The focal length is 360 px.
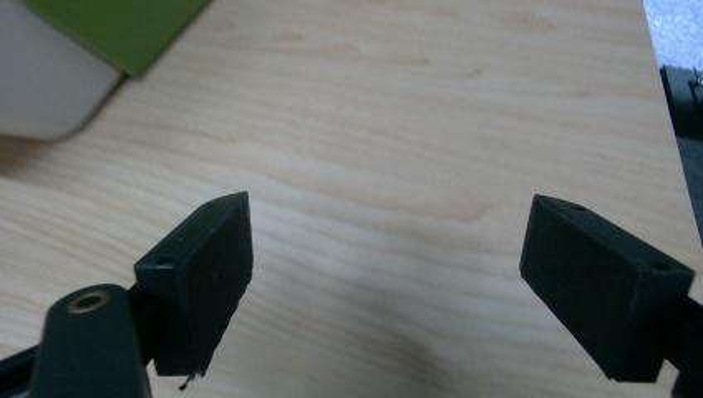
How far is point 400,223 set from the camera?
167 mm

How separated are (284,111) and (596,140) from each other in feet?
0.565

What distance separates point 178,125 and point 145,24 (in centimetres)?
6.7

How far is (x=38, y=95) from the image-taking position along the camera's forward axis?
17.0cm

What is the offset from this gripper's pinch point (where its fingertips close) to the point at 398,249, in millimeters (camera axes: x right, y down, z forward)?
(12, 16, 48)

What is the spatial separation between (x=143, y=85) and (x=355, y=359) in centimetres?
19.7

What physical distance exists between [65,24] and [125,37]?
34mm

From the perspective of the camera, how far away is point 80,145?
19.0 cm

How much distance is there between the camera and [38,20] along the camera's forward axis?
159 millimetres

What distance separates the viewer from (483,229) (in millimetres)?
166

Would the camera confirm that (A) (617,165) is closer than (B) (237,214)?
No

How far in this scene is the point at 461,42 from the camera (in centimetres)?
23.9

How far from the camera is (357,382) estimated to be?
134mm

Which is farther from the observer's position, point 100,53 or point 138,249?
point 100,53

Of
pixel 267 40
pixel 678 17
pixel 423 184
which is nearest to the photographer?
pixel 423 184

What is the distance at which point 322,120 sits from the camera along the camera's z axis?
0.201 m

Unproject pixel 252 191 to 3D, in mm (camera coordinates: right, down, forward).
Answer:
(-48, -3, 176)

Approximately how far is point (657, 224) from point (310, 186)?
16.5 cm

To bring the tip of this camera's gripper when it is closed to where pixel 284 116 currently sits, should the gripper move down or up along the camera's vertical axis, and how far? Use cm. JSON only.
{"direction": "up", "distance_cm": 5.2}

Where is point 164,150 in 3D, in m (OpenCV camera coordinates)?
(-0.098, -0.026, 0.189)

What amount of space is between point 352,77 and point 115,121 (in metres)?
0.137

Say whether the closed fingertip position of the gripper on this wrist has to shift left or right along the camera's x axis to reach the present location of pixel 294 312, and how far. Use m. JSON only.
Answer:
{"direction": "left", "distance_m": 0.032}

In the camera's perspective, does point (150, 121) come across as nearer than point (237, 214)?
No

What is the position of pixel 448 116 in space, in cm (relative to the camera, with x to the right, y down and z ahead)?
(5.5, -4.6, 20.3)

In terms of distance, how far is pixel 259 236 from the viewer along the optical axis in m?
0.164

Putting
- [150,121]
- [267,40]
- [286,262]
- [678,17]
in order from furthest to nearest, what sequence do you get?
[678,17] > [267,40] > [150,121] > [286,262]

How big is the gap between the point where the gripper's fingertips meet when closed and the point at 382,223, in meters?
0.055
